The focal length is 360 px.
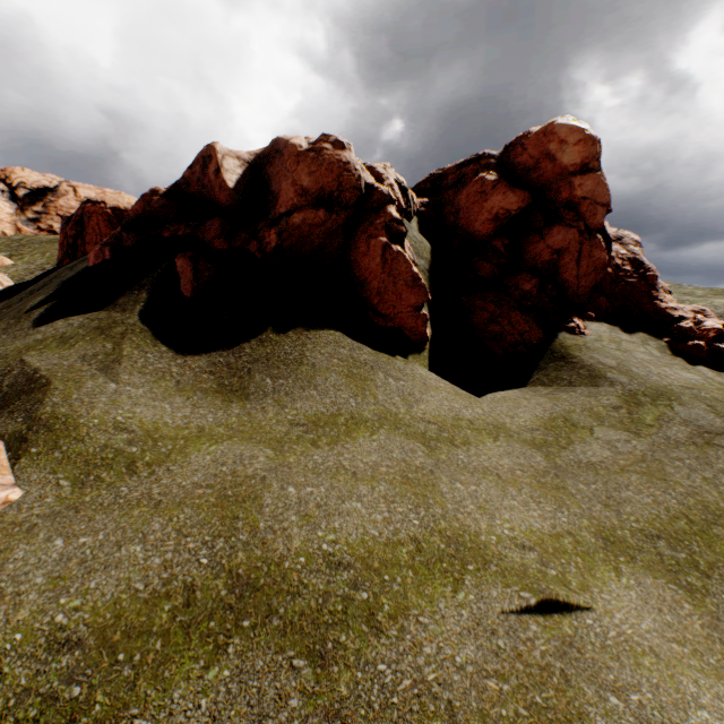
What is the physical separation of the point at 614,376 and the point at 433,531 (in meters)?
9.39

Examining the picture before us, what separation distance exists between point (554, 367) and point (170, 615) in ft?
41.1

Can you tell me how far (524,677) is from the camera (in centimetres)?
403

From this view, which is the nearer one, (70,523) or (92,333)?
(70,523)

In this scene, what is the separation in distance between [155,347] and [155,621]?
582 centimetres

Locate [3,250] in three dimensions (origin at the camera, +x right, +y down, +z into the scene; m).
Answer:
(-30.20, -9.40, 30.53)

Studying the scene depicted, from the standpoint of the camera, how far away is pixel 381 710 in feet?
11.8

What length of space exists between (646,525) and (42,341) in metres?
13.5

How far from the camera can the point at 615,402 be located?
10.5m

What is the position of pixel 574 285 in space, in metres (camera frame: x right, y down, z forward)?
(9.16, -3.30, 15.62)

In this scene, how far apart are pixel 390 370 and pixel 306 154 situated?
6.70 meters

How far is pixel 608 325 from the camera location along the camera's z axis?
611 inches

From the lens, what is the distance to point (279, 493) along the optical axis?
18.1 ft

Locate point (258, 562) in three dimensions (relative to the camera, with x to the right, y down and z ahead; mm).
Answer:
(-1336, 2591, 4672)

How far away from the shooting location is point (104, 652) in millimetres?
3811

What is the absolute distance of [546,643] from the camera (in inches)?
175

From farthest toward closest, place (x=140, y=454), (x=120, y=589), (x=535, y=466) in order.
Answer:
1. (x=535, y=466)
2. (x=140, y=454)
3. (x=120, y=589)

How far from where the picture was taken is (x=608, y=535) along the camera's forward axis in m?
6.59

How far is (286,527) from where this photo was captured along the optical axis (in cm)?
507

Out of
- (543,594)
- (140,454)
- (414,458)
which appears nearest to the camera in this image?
(543,594)

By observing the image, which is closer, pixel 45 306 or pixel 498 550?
pixel 498 550

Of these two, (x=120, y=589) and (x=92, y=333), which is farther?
(x=92, y=333)

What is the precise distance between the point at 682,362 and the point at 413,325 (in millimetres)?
10568
